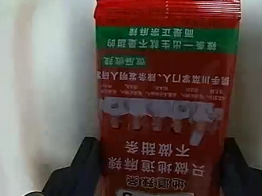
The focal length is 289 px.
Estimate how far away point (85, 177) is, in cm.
8.7
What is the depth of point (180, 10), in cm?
9.2
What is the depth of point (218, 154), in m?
0.099
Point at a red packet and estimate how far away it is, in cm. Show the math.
Position in the image: (164, 127)
Endpoints: (100, 135), (225, 135)
Apparent size = 225 - 100 = 125 px
Actual size ≈ 4.6 cm
Depth = focal length · actual size / apparent size = 289 · 4.6 / 125 = 10.6 cm
